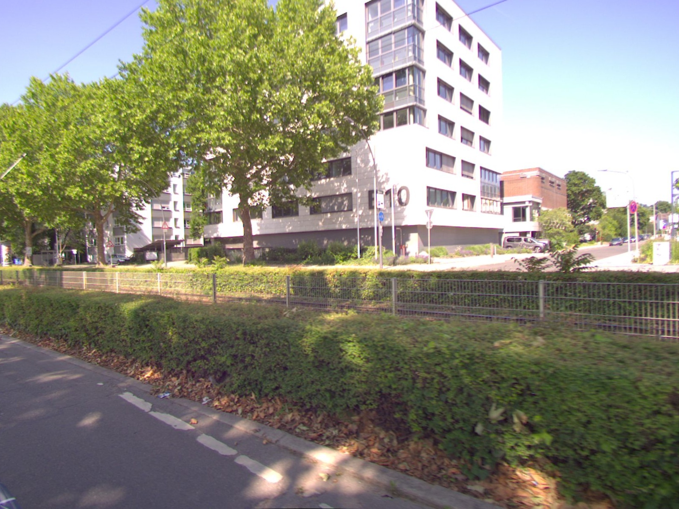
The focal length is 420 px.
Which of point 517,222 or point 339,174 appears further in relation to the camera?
point 517,222

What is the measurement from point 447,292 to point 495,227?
145 ft

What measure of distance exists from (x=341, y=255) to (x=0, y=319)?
79.3ft

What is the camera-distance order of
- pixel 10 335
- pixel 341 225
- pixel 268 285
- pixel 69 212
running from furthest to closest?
pixel 69 212 → pixel 341 225 → pixel 268 285 → pixel 10 335

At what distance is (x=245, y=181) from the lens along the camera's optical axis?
3187 centimetres

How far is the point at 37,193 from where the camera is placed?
39733mm

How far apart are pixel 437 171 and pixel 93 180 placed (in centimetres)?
3189

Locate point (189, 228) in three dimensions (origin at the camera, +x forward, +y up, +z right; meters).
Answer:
(69.49, 4.19, -25.30)

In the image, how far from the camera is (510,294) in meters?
9.43

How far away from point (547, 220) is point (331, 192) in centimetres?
3402

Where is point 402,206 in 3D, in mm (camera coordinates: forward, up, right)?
(36426, 3943, 5323)

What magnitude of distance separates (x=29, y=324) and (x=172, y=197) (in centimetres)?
6862

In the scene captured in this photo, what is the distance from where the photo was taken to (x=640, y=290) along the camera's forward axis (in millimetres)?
8207

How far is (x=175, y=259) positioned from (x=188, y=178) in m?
25.2

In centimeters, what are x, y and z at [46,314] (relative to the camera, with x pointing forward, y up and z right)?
(665, -97, -482)

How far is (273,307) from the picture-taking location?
10375 millimetres

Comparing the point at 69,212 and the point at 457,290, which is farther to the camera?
the point at 69,212

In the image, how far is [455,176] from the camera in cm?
4191

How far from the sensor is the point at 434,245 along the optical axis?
1537 inches

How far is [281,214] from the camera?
149 feet

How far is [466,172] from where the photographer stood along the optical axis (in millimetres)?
44727

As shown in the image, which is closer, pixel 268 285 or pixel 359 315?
pixel 359 315

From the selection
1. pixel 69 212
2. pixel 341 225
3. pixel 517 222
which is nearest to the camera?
pixel 341 225
